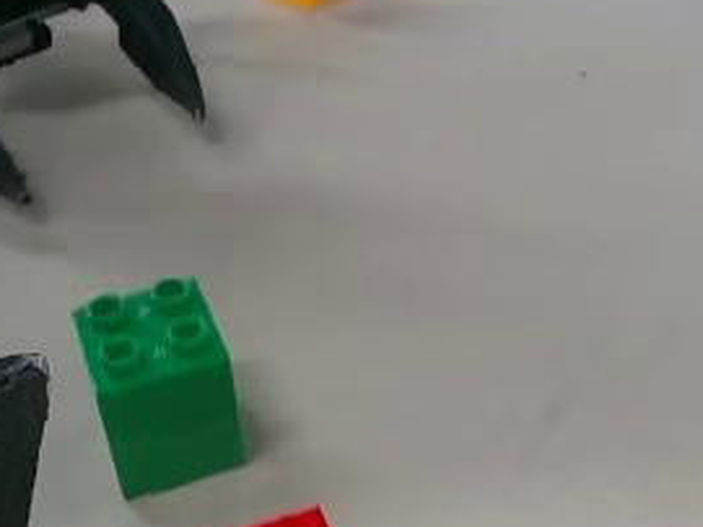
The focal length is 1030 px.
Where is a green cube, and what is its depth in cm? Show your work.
Position in the image: (156, 359)
Endpoints: (140, 293), (190, 478)
Span in pixels = √((190 - 140)² + (478 - 293)²) = 192 px
Physical span ≈ 4.5 cm
Distance from the camera = focal length · physical span / span in pixels = 1030 · 4.5 / 192 = 24.1 cm
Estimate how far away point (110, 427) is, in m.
0.222
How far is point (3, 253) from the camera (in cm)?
31.7
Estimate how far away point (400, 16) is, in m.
0.423
